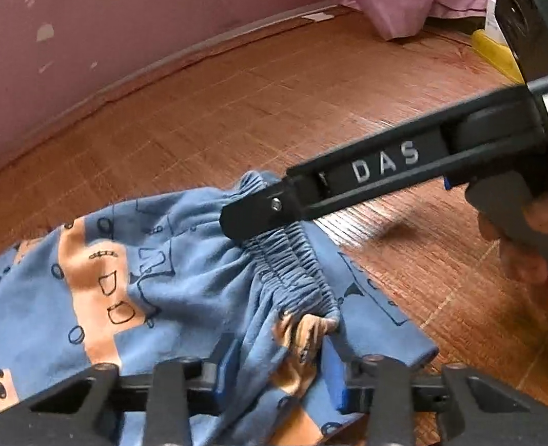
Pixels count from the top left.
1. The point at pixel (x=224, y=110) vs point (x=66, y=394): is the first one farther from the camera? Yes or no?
yes
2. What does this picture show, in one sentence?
A black device labelled "DAS" is at the gathered band of a blue and orange garment lying on a reddish-brown surface.
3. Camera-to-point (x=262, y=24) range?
about 605 mm
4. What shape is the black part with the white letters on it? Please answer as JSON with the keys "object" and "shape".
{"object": "black part with white letters", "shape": "long, narrow bar with a rounded end"}
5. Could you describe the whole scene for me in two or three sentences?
A blue and orange piece of clothing with dark line drawings on it lies on a shiny reddish-brown surface, its gathered, ribbed band bunched up. A black device marked "DAS" reaches in from the right to the band, with part of a hand visible beside it, and dark gripper fingers show at the bottom edge. Behind are a plain pinkish-purple area at the upper left and some pink material at the top right.
